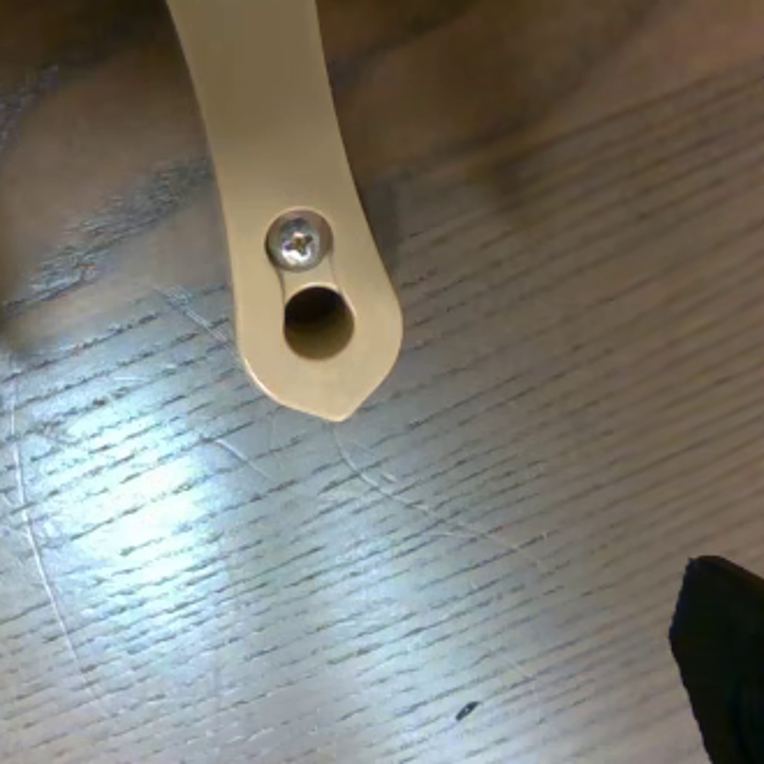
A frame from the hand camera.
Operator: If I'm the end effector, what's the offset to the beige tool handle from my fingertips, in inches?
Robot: 0.1 inches right, 1.0 inches up and 1.3 inches forward.
